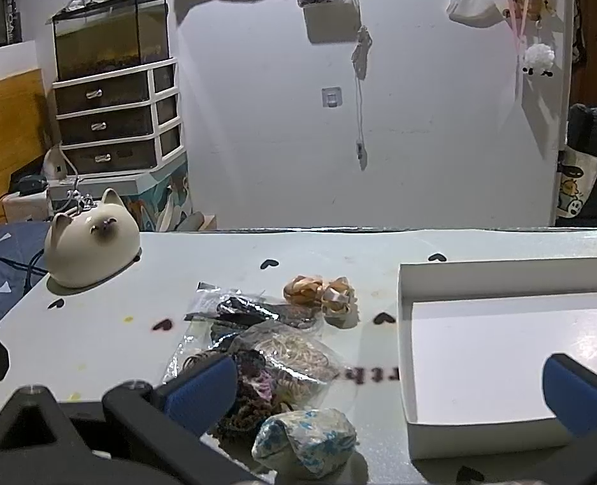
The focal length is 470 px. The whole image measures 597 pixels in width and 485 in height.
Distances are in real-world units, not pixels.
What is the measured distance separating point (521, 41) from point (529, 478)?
133.1 centimetres

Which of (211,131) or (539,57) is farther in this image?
(211,131)

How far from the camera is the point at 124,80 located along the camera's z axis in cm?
118.0

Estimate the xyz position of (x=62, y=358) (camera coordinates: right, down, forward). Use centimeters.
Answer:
(-32.5, 15.1, 57.0)

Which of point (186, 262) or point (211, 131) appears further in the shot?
point (211, 131)

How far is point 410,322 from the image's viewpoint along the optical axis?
1.853 feet

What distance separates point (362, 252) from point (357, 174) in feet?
2.285

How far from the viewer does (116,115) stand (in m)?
1.223

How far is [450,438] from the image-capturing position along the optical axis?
359mm

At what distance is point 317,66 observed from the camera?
1.286 meters

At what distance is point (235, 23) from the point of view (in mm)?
1271

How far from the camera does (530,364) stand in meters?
0.462

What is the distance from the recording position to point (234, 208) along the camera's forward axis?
1.537 m

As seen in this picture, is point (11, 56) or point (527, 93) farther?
point (11, 56)

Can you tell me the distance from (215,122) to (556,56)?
3.374ft

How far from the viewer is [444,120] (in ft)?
4.181

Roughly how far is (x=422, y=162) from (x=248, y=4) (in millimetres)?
693

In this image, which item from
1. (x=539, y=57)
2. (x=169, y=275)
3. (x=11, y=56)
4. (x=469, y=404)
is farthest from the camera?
(x=11, y=56)

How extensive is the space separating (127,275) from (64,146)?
2.478ft

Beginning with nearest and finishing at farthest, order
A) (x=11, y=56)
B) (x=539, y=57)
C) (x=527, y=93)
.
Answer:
1. (x=539, y=57)
2. (x=527, y=93)
3. (x=11, y=56)

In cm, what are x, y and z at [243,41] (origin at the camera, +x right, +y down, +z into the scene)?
(-18.0, -57.8, 129.3)

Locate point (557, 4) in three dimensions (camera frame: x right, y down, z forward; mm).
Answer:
(682, -668, 1044)

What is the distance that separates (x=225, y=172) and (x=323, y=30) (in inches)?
20.94
